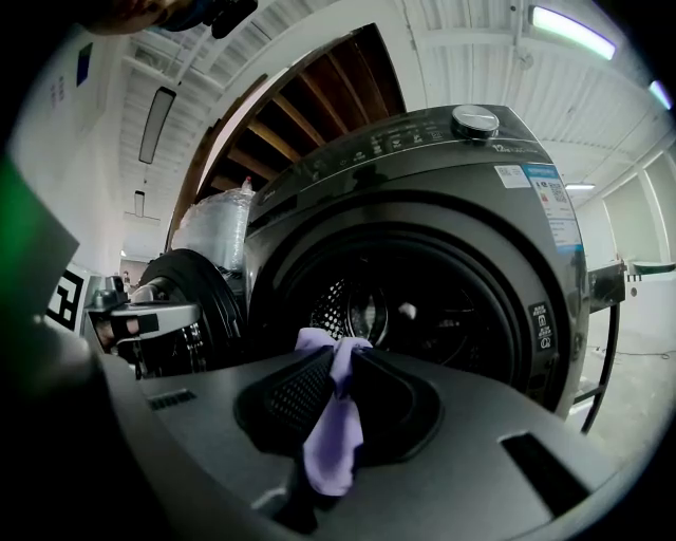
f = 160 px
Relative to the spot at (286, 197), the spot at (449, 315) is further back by 247 millimeters.
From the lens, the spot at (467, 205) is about 134 millimeters away.
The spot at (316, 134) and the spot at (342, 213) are 1573 millimeters apart.
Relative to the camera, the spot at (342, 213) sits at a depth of 211 millimeters.
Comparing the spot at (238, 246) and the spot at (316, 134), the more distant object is the spot at (316, 134).
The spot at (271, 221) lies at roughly 283 millimeters from the camera.
